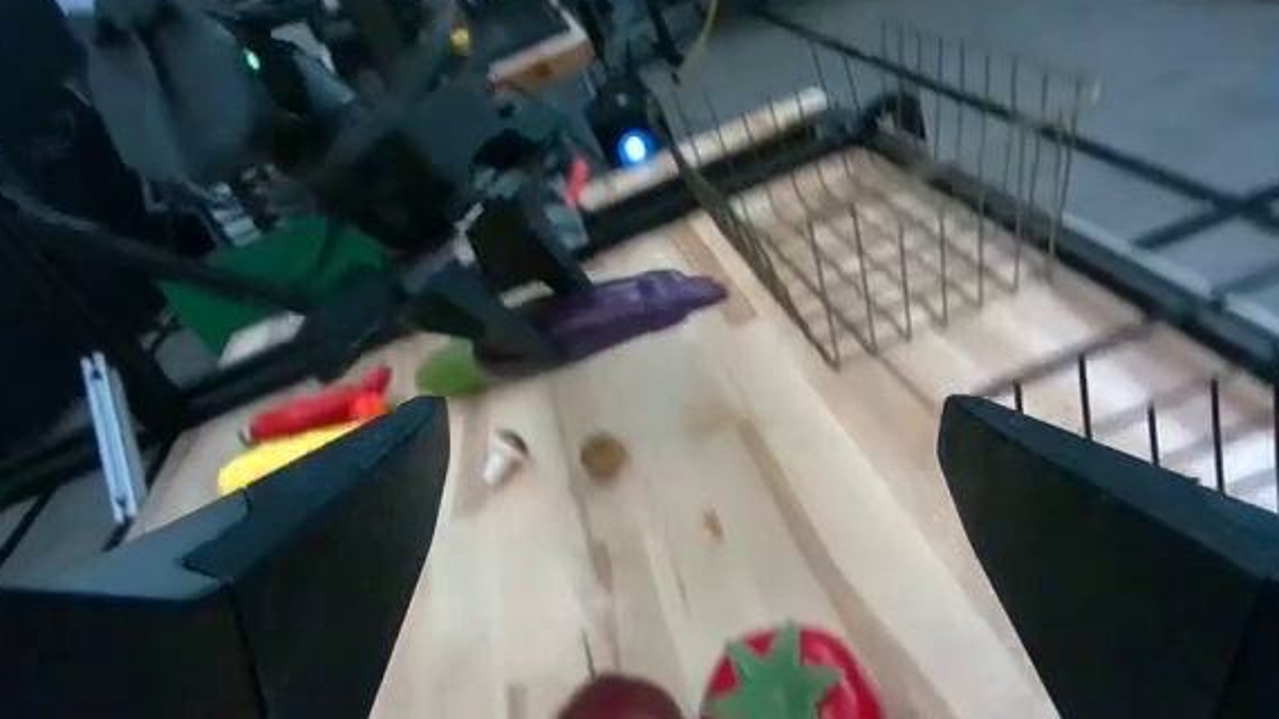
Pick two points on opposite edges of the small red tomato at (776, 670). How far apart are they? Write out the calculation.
Actual size ≈ 5.4 cm
Edge pixels: (713, 670), (863, 670)
Size in the image = 863 - 713 = 150 px
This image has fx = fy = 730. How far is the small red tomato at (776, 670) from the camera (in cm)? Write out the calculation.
Depth = focal length * actual size / size in the image = 730 * 5.4 / 150 = 26.3 cm
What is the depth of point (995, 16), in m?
3.198
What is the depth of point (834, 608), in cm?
33.8
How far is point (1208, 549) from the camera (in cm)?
6.4
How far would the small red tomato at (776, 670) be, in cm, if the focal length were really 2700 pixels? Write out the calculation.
Depth = focal length * actual size / size in the image = 2700 * 5.4 / 150 = 97.2 cm
